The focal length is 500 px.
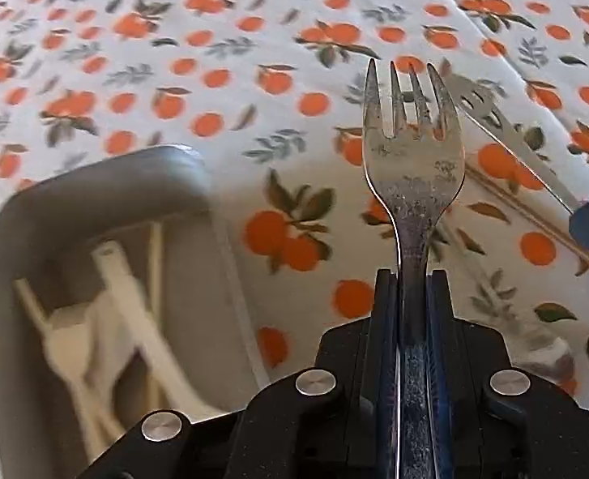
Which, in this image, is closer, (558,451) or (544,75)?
(558,451)

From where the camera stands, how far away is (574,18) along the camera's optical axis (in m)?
0.345

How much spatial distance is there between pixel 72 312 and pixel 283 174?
14.1 centimetres

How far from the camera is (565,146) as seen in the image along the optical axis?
0.275 metres

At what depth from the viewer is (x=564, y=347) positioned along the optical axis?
0.212m

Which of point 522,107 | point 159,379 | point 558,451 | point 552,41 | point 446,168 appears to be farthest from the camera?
point 552,41

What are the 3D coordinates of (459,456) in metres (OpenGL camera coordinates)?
(0.023, -0.035, -0.069)

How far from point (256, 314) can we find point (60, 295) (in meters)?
0.114

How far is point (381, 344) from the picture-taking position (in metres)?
0.094

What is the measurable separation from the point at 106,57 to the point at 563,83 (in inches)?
13.96

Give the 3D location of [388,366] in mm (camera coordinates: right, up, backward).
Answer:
(17, -24, -90)

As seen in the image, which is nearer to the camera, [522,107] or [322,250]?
[322,250]

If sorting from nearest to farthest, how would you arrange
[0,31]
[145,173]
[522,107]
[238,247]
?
[145,173] → [238,247] → [522,107] → [0,31]

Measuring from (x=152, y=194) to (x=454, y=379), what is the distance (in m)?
0.205

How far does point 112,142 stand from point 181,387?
17.8cm

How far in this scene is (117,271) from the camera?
0.240 meters

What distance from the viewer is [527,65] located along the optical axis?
0.316 meters

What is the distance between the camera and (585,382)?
0.662ft

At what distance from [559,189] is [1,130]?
0.398m

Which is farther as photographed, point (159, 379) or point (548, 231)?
point (548, 231)

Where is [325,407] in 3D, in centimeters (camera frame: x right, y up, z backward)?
(0.4, -2.8, -8.1)

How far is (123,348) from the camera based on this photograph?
0.220 metres

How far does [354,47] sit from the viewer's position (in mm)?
340
